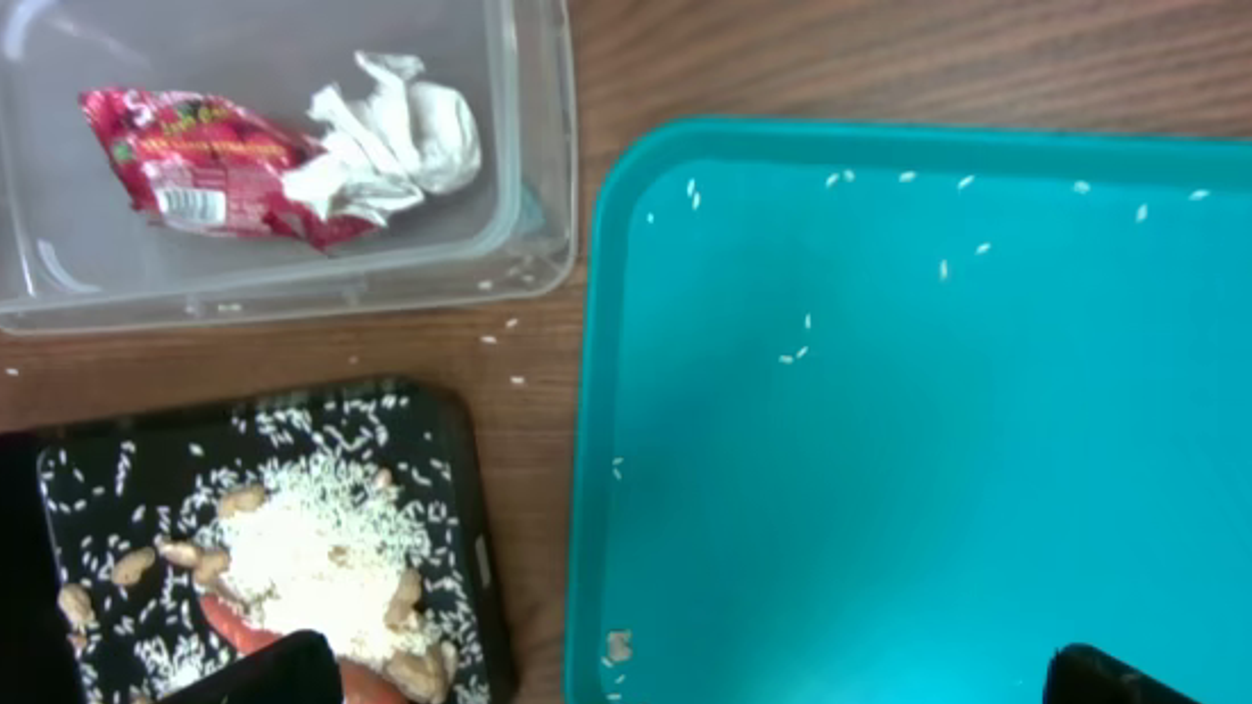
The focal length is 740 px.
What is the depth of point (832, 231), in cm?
32.2
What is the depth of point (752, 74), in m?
0.324
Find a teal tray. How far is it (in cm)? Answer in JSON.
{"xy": [1002, 377], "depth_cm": 31.8}
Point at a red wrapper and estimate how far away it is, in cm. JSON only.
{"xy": [199, 151], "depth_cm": 33.4}
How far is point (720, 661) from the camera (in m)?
0.350
